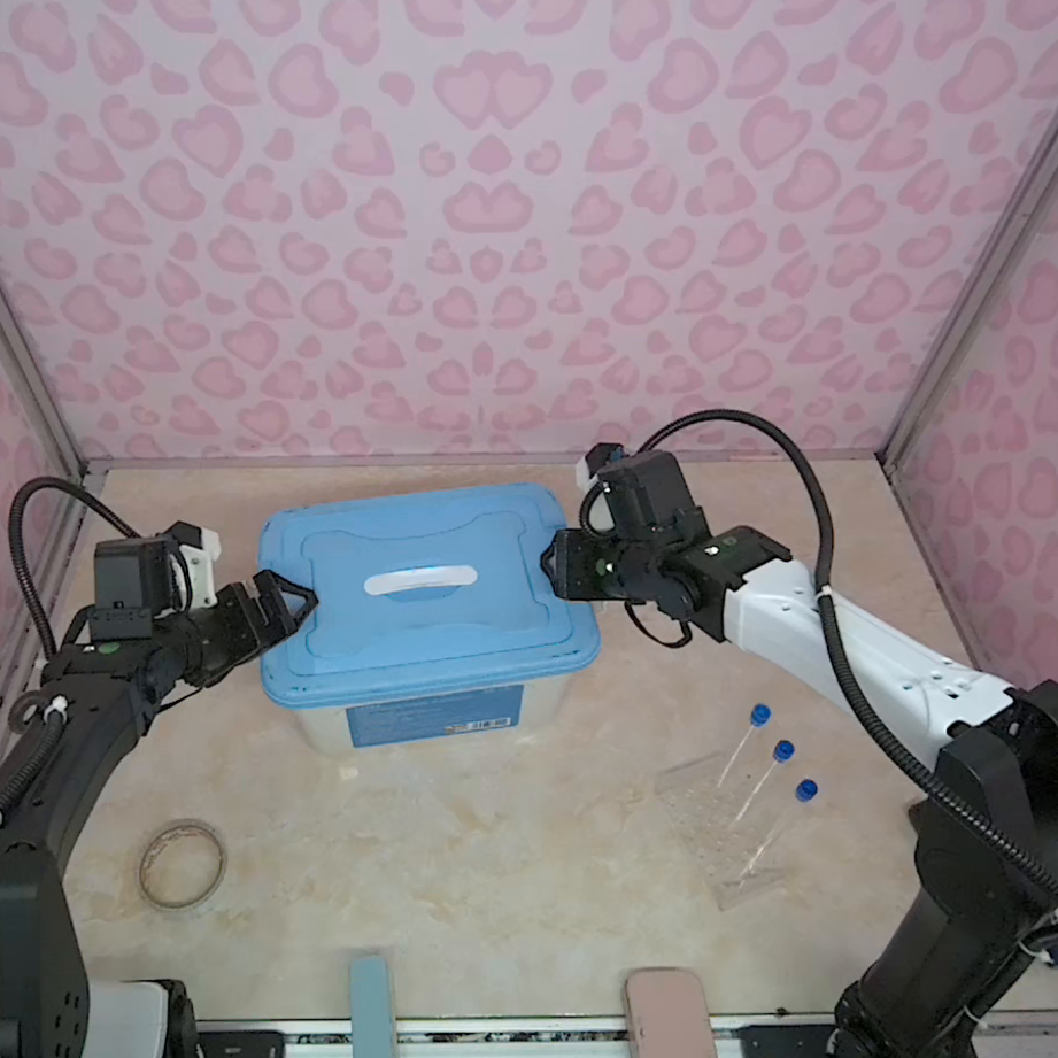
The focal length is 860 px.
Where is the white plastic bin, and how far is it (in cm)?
(522, 707), 91.1 cm
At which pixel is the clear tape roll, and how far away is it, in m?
(183, 821), 0.893 m
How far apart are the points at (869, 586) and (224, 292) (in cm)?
89.1
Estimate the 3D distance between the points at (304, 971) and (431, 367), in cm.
72.9
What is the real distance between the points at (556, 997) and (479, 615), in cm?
36.1
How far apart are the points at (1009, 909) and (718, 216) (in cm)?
77.1
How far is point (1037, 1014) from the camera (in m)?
0.78
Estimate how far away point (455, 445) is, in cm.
125.0
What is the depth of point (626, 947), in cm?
82.4
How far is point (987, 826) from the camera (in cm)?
42.8
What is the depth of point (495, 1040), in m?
0.78
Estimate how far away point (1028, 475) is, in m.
1.01
